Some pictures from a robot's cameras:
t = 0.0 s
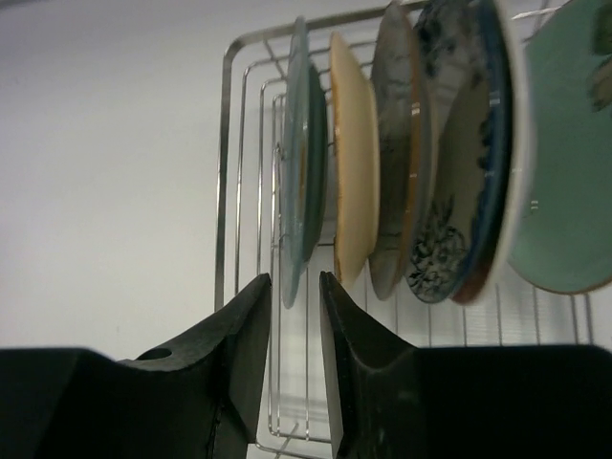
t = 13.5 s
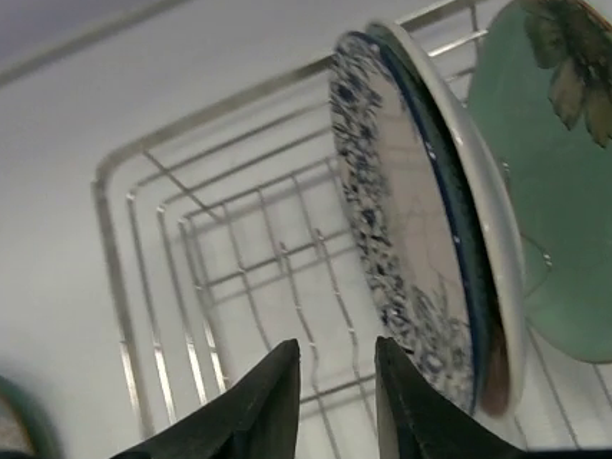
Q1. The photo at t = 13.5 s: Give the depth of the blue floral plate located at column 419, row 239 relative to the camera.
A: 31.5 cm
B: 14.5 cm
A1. A

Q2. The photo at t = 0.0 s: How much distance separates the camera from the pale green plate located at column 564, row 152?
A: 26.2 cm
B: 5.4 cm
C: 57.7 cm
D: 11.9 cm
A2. A

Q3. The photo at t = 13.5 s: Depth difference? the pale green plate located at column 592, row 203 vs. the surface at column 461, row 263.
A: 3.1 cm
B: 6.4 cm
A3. B

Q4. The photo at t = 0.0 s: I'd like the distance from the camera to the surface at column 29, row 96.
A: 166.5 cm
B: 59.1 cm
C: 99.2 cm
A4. B

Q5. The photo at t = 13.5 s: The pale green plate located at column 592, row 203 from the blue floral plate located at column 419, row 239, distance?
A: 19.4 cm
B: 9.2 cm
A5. B

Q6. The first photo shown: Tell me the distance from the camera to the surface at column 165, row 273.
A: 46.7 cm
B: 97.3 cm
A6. A

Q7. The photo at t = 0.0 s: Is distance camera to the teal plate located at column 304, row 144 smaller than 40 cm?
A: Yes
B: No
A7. A

